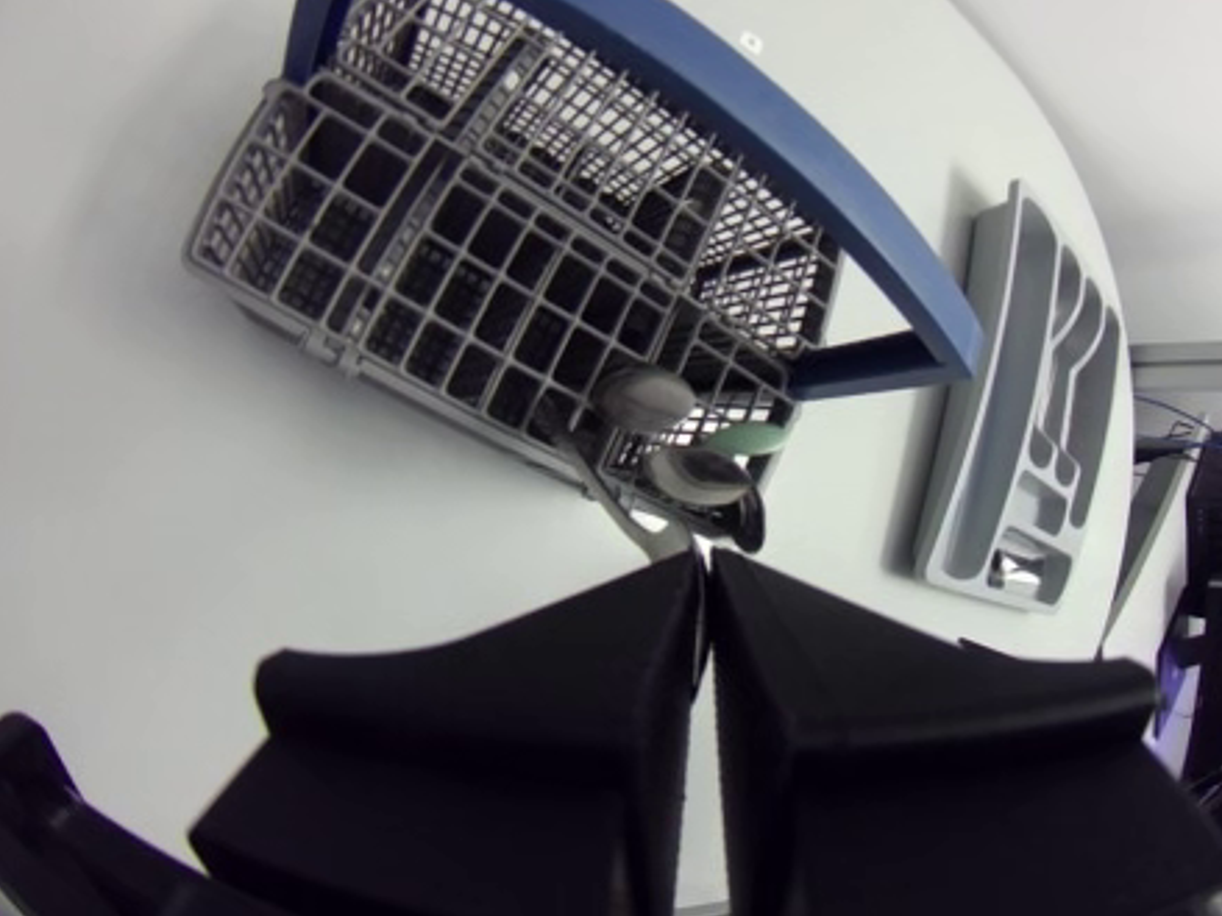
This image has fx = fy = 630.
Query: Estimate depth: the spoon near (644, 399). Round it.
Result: 22cm
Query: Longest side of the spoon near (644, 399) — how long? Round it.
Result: 4cm
